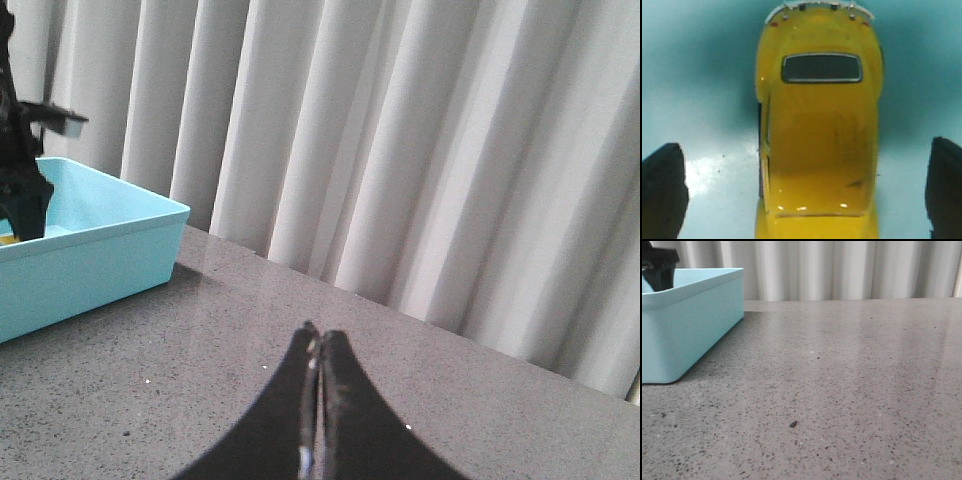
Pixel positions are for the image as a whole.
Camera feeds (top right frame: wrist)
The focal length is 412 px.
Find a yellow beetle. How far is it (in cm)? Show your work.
Pixel: (817, 149)
Edge pixels: (758, 140), (877, 141)
Apparent span = sqrt((877 - 758)^2 + (141 - 140)^2) = 119 px
Physical span ≈ 3.7 cm
Depth = focal length * physical span / apparent span = 412 * 3.7 / 119 = 12.8 cm
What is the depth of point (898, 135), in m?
0.165
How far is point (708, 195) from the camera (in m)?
0.167
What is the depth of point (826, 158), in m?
0.122
